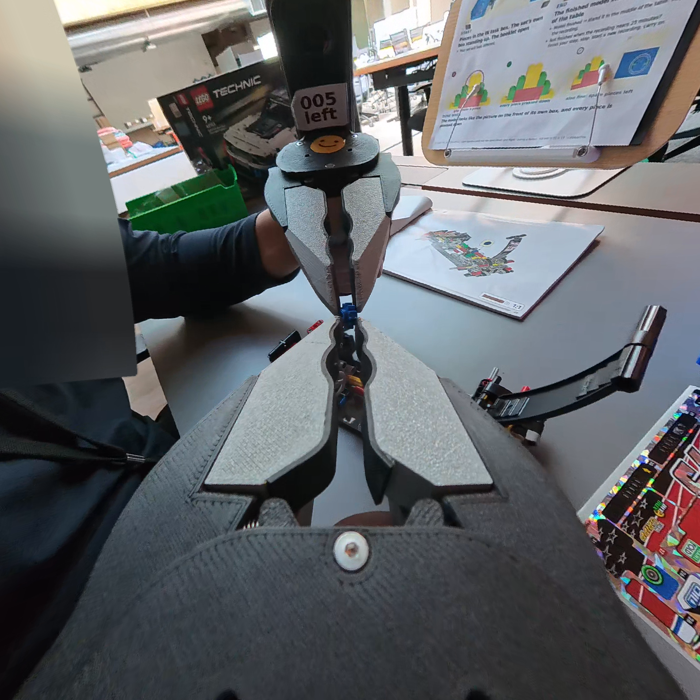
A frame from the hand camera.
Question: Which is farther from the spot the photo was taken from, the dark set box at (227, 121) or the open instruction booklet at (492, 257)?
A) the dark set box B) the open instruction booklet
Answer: A

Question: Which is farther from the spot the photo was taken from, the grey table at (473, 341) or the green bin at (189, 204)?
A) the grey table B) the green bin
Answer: B

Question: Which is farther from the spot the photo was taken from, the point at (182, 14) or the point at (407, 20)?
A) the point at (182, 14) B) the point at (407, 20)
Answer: A

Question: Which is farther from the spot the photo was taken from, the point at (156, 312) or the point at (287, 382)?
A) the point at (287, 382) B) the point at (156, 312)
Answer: B

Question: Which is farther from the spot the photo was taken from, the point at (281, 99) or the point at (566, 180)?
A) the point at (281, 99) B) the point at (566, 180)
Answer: A

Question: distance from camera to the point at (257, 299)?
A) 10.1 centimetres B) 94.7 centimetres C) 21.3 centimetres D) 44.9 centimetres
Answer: D

